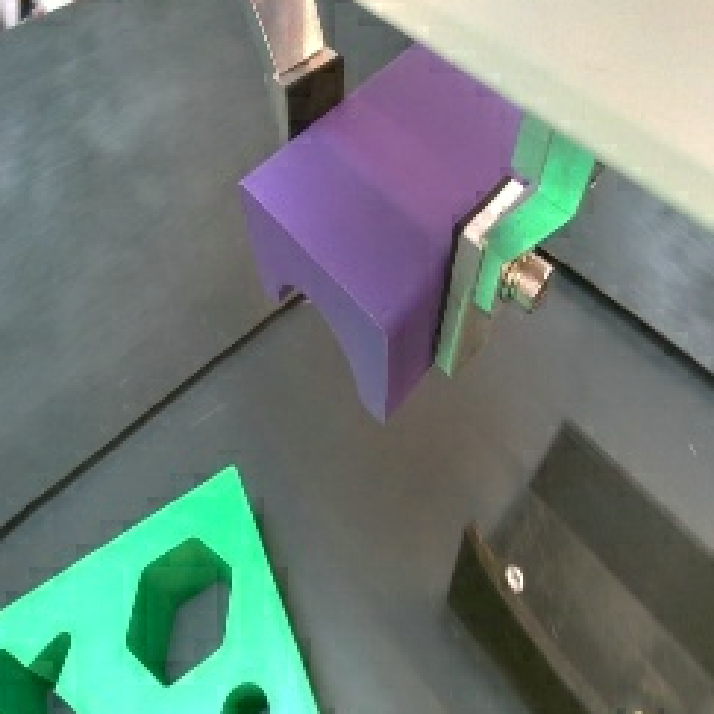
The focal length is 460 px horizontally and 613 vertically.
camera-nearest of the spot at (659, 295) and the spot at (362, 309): The spot at (362, 309).
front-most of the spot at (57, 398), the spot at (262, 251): The spot at (262, 251).
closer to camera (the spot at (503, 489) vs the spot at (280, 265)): The spot at (280, 265).
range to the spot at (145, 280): 0.328 metres.
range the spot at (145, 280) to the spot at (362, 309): 0.264 metres.
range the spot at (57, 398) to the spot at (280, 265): 0.243 metres.
